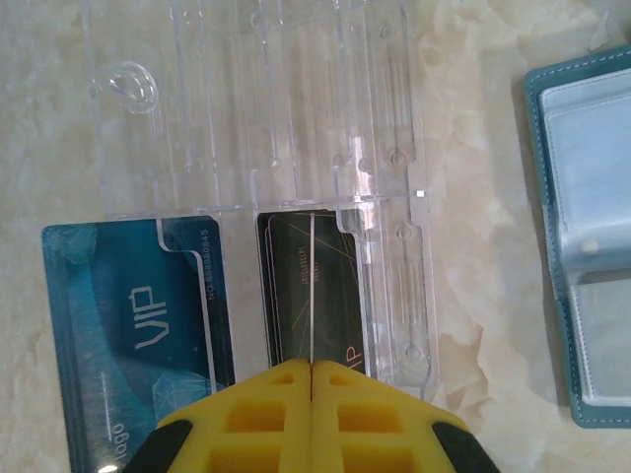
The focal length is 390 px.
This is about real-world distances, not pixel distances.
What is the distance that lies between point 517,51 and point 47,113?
29.8 centimetres

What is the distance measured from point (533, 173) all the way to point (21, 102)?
1.114ft

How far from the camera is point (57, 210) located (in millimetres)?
279

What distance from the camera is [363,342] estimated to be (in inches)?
6.71

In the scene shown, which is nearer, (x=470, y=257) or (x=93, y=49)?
(x=470, y=257)

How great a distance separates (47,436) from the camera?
0.304 meters

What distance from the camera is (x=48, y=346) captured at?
11.60 inches

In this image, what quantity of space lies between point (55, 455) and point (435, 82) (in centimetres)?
37.7

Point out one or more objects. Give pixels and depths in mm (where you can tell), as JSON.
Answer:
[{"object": "black cards", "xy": [341, 286], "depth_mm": 161}, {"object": "thin card", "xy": [312, 286], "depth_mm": 150}, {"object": "clear plastic rack", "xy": [257, 108]}]

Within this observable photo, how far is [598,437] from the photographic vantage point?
173 millimetres

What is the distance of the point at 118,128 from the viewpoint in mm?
253

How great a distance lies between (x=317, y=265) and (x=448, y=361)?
0.092m

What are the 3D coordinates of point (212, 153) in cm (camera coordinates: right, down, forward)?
(-5.7, -5.1, 23.0)

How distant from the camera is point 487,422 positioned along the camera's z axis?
0.189m

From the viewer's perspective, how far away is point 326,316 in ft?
0.509

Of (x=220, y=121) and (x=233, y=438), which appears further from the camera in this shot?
(x=220, y=121)

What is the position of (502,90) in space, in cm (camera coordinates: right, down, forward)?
(8.8, -6.8, 17.4)
